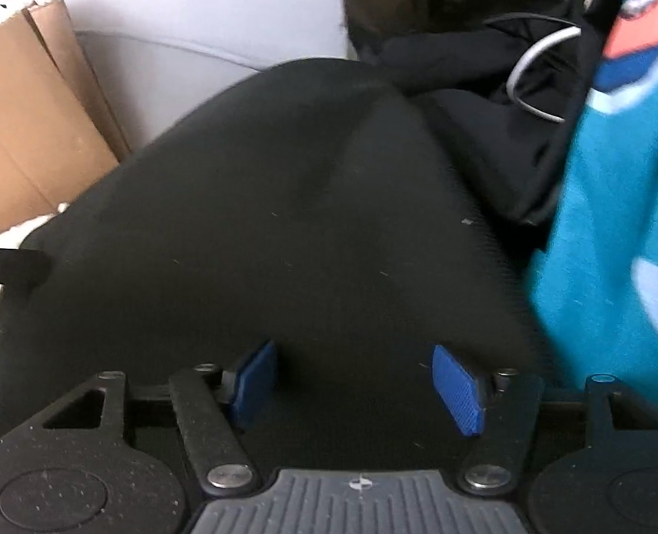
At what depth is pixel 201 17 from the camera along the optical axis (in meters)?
0.275

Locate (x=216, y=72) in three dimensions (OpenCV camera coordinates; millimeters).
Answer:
(-91, -152, 309)

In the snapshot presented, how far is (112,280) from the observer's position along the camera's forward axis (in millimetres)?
174

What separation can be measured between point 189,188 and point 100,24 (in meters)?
0.195

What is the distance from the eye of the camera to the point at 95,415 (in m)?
0.078

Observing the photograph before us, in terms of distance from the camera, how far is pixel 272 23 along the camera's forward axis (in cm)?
28.7

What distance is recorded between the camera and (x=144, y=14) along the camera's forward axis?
10.39 inches

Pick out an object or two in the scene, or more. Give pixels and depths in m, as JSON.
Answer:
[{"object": "black garment", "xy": [273, 224], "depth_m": 0.184}]

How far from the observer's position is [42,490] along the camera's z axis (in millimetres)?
47

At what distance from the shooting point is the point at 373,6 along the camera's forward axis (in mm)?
497

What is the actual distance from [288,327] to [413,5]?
19.52 inches

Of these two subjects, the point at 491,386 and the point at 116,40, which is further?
the point at 116,40

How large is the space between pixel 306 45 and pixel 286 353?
0.260 meters

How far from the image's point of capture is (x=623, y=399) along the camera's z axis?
0.239ft

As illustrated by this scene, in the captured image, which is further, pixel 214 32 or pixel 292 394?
pixel 214 32

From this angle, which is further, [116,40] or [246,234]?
[116,40]

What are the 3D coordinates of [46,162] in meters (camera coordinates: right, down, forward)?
(-0.265, -0.092, 0.331)

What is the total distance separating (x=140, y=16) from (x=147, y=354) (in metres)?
0.262
